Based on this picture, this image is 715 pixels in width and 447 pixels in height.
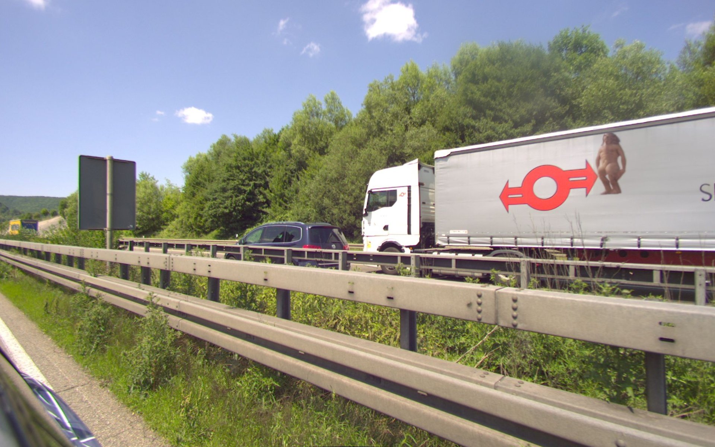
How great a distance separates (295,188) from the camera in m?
39.4

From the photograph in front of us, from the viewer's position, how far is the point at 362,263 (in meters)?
5.42

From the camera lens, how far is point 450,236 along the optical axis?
11.4 metres

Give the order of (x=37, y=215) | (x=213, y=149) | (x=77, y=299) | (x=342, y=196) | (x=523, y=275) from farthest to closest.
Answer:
(x=37, y=215) → (x=213, y=149) → (x=342, y=196) → (x=77, y=299) → (x=523, y=275)

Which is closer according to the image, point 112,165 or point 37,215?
point 112,165

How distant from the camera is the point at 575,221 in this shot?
3311mm

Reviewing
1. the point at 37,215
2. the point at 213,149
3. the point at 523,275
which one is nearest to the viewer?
the point at 523,275

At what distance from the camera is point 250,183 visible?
137 ft

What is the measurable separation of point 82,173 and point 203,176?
164 feet

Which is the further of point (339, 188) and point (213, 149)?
point (213, 149)

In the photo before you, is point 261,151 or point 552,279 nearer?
point 552,279

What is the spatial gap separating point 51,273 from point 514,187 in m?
11.4

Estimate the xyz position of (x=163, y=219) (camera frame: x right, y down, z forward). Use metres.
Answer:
(-30.45, -0.40, 60.01)

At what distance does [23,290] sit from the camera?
847 cm

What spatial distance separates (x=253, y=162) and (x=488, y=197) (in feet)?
117

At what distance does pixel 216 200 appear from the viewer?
140 ft

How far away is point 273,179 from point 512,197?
1346 inches

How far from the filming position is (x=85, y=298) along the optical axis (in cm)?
709

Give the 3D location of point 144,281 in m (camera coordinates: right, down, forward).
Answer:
(-4.61, 1.28, 8.28)

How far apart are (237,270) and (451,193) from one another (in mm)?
6832

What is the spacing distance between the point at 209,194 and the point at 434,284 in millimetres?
39483

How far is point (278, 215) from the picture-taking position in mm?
39449

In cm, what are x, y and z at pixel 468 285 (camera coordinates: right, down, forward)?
(327, 174, 1044)
